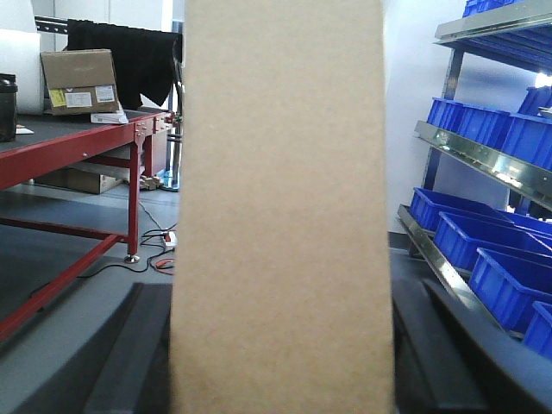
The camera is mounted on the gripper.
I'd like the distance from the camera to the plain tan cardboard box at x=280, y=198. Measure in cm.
9 cm from the camera.

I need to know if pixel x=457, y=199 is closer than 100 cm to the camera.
Nope.

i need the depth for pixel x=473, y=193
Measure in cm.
The camera is 272 cm from pixel x=473, y=193.

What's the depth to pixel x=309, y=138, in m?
The camera is 0.09 m from pixel x=309, y=138.

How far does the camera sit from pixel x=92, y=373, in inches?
That's 3 in.

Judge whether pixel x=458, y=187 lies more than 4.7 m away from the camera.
Nope.

